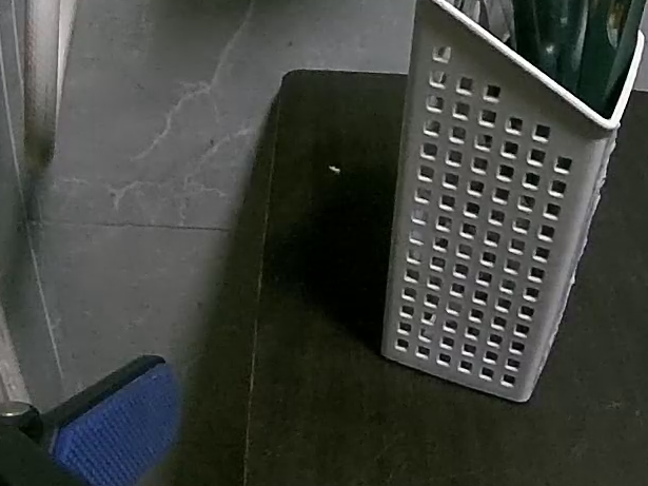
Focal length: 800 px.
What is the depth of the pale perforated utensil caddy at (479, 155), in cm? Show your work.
Physical span ~ 7.4 cm
Edges: (404, 132), (599, 192)
Apparent span = sqrt((599 - 404)**2 + (192 - 132)**2) = 204 px
Depth = focal length * physical span / apparent span = 800 * 7.4 / 204 = 29.0 cm
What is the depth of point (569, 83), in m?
0.31
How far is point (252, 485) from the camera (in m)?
0.28
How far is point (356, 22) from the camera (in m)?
0.61
